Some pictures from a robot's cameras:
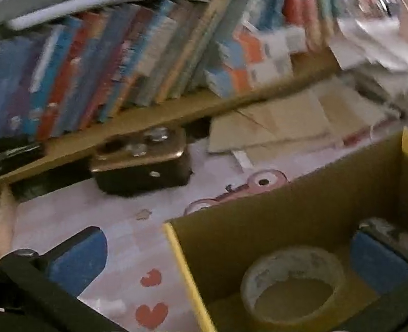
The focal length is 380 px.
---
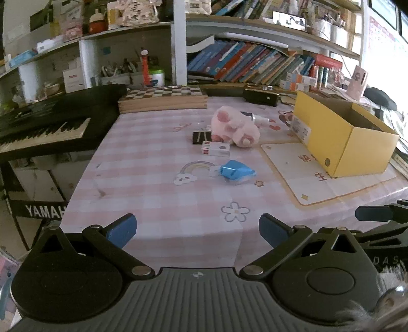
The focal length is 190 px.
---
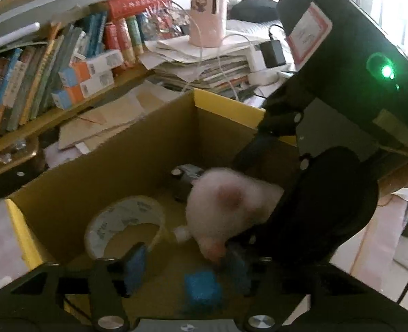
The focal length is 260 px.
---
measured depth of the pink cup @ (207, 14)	0.502 metres
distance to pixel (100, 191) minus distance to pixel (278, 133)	0.053 metres
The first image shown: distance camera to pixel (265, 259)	0.334 metres
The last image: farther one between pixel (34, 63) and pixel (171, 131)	pixel (34, 63)
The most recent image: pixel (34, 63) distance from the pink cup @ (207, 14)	0.400 metres
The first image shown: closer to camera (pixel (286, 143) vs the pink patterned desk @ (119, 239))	the pink patterned desk @ (119, 239)
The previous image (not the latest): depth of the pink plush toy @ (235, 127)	0.365 metres
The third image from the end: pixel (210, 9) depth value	0.605 metres
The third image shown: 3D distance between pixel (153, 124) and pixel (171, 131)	0.027 metres
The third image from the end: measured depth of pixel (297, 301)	0.333 metres
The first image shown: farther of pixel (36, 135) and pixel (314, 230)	pixel (36, 135)
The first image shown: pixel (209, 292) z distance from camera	0.342 metres
